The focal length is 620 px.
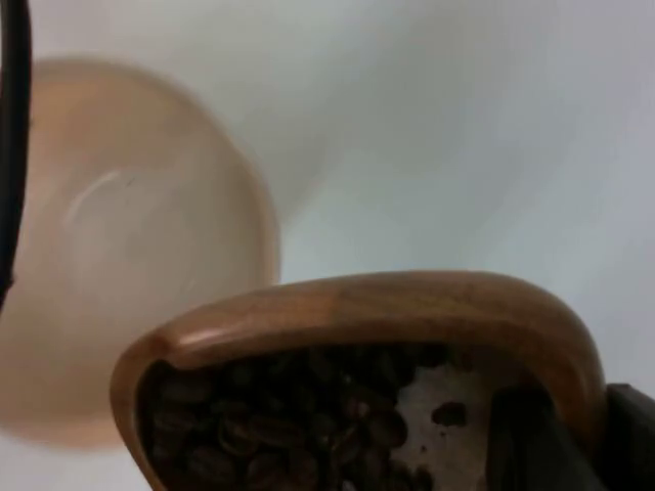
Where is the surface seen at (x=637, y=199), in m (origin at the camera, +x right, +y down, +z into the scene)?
(0.186, -0.038, 0.376)

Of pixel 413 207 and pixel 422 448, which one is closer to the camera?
pixel 422 448

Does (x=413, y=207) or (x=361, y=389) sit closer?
(x=361, y=389)

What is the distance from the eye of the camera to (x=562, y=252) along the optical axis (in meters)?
0.375

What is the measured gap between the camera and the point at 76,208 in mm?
347

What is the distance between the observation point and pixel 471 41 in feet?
1.207

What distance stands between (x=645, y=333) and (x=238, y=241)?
0.250 meters

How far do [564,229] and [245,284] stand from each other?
19.2cm

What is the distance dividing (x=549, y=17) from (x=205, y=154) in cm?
21.6

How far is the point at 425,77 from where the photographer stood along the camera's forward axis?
368mm

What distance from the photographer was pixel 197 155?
14.02 inches

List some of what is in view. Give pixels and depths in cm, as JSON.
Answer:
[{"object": "bowl", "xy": [114, 256], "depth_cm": 34.9}, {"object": "cup", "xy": [379, 307], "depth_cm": 11.1}]

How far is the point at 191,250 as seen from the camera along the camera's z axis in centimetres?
35.6

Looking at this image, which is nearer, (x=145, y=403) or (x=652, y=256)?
(x=145, y=403)

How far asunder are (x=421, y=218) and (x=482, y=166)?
0.048m

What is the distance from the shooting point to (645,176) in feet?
1.233

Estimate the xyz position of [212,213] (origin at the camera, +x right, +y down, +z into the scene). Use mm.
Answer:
(-66, -29, 359)

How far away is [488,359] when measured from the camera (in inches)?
4.60
